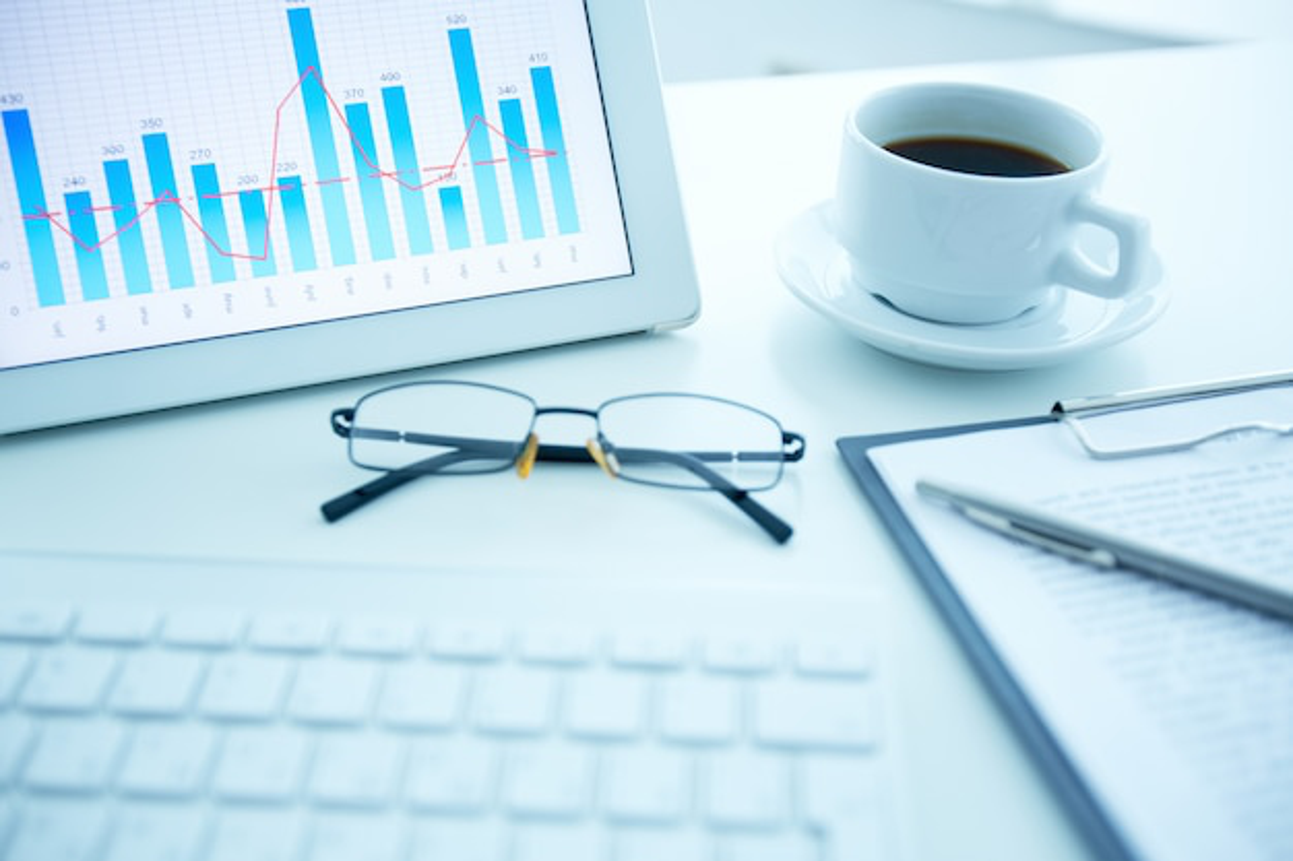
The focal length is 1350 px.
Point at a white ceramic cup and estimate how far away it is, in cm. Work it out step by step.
Location: (975, 211)
Edges: (839, 174), (1149, 244)
Apparent size = √((1149 - 839)² + (244 - 174)²) = 318 px
Real size ≈ 10.1 cm
Distance from the camera = focal length · real size / apparent size = 1350 · 10.1 / 318 = 42.9 cm
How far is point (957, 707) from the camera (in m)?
0.345
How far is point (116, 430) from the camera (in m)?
0.426
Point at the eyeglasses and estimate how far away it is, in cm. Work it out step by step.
Location: (616, 442)
Edges: (335, 430), (802, 451)
Apparent size = √((802 - 335)² + (451 - 430)²) = 467 px
Real size ≈ 14.6 cm
Distance from the camera = focal length · real size / apparent size = 1350 · 14.6 / 467 = 42.2 cm
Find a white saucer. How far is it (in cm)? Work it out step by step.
Location: (955, 341)
Edges: (781, 275), (1153, 321)
Apparent size = √((1153 - 781)² + (321 - 275)²) = 375 px
Real size ≈ 12.5 cm
Distance from the camera = focal length · real size / apparent size = 1350 · 12.5 / 375 = 45.0 cm
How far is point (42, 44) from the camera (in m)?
0.405
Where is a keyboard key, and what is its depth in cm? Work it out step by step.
Location: (816, 715)
Edges: (754, 711), (876, 719)
Apparent size = √((876 - 754)² + (719 - 711)²) = 122 px
Real size ≈ 2.9 cm
Distance from the camera = focal length · real size / apparent size = 1350 · 2.9 / 122 = 32.1 cm
